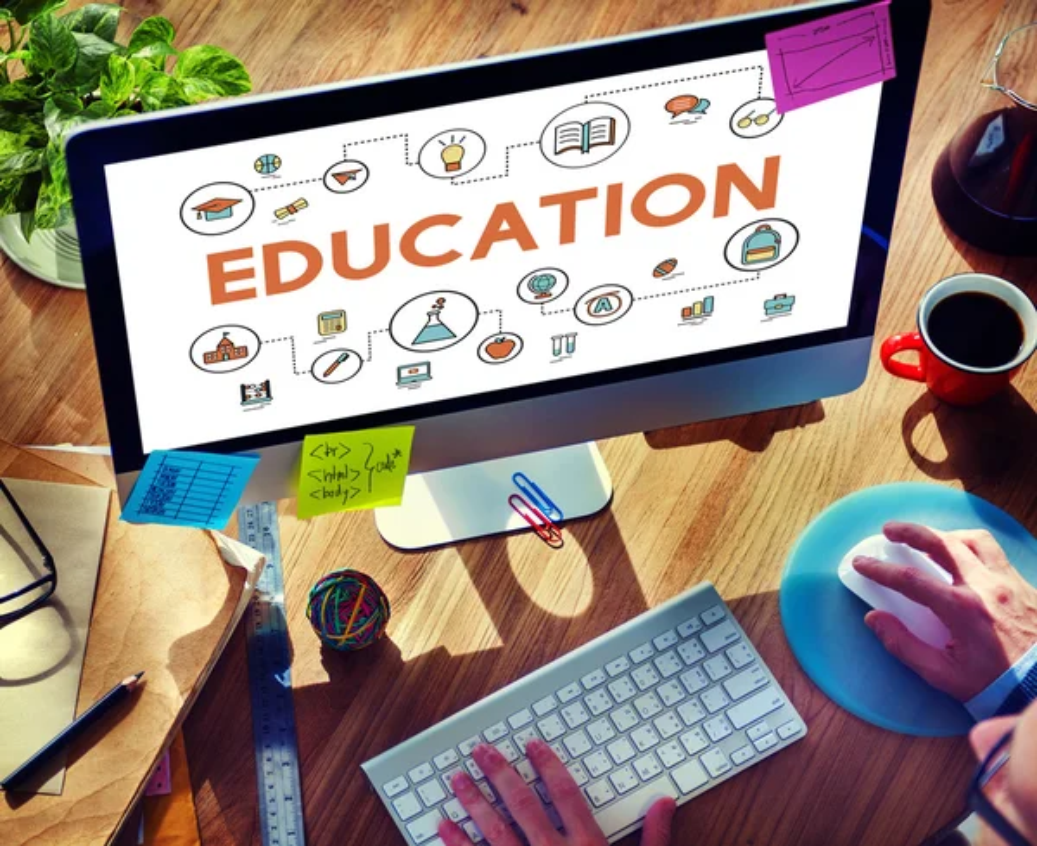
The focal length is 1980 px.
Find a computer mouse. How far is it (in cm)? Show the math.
Pixel: (889, 596)
Edges: (856, 545), (947, 640)
Size in the image = √((947 - 856)² + (640 - 545)²) = 132 px
Physical size ≈ 9.5 cm
Depth = focal length · physical size / size in the image = 1980 · 9.5 / 132 = 142.5 cm
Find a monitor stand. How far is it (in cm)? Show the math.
Pixel: (489, 497)
Edges: (375, 523), (607, 469)
Size in the image = √((607 - 375)² + (523 - 469)²) = 238 px
Physical size ≈ 17.5 cm
Depth = focal length · physical size / size in the image = 1980 · 17.5 / 238 = 145.6 cm
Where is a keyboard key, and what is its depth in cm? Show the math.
Pixel: (633, 807)
Edges: (600, 827), (671, 784)
Size in the image = √((671 - 600)² + (827 - 784)²) = 83 px
Physical size ≈ 5.7 cm
Depth = focal length · physical size / size in the image = 1980 · 5.7 / 83 = 136.0 cm
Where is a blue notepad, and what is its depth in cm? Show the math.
Pixel: (189, 488)
Edges: (127, 502), (251, 474)
Size in the image = √((251 - 127)² + (502 - 474)²) = 127 px
Physical size ≈ 8.2 cm
Depth = focal length · physical size / size in the image = 1980 · 8.2 / 127 = 127.8 cm
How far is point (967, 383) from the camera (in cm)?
144.5
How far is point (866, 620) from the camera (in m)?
1.404
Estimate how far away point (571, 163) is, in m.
1.198
